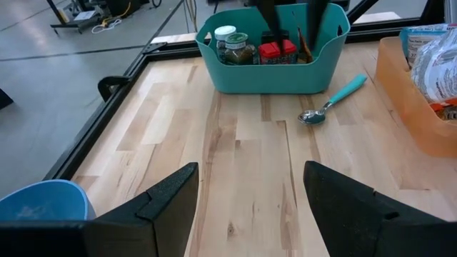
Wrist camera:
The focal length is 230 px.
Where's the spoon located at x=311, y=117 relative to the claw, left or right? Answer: Right
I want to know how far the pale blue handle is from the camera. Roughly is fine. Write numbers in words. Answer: Forty-four centimetres
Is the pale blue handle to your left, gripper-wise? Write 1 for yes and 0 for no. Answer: 0
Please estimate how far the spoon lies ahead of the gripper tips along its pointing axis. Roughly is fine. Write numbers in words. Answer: Twenty-eight centimetres
